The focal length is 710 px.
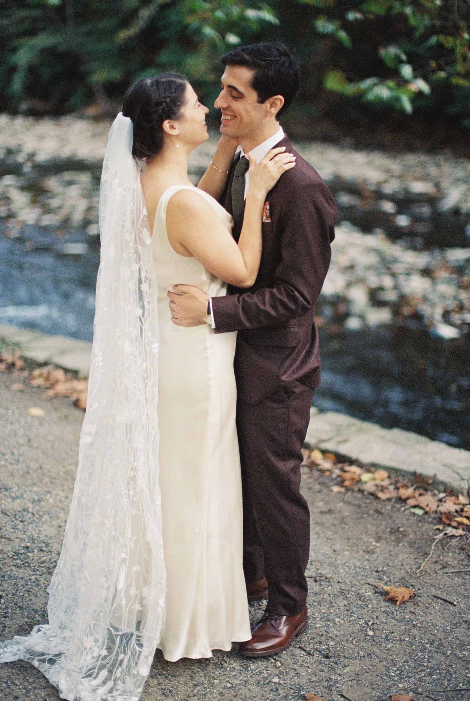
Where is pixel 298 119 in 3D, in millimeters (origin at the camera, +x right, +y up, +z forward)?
(1417, 5157, 15812)

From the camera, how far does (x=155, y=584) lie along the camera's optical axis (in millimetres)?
2479

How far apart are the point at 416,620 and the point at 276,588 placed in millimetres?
629

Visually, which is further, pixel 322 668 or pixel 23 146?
pixel 23 146

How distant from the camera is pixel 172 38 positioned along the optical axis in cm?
1722

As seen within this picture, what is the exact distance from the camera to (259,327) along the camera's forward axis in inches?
99.7

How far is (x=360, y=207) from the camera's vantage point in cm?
1016

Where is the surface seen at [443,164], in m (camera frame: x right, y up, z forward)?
(3.78, 3.38, 12.86)

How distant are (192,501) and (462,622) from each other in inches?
49.0

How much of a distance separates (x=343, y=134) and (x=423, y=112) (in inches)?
69.1

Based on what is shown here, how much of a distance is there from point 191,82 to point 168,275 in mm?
15232

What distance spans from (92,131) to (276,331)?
14.8 meters

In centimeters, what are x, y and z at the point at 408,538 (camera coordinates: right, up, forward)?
(85, -92, 347)

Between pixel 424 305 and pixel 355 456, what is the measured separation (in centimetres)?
313

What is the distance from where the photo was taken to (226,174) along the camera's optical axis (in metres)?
2.75

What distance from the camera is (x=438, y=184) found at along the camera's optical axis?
37.4 feet

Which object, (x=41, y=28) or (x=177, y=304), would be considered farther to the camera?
(x=41, y=28)

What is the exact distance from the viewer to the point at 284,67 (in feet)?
7.92

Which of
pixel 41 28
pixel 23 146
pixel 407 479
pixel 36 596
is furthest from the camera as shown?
pixel 41 28

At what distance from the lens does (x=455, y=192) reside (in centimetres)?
1067

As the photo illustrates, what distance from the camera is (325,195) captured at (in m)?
2.43

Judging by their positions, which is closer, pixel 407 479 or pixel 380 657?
pixel 380 657

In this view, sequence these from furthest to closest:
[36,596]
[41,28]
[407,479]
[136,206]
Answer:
[41,28] > [407,479] > [36,596] > [136,206]
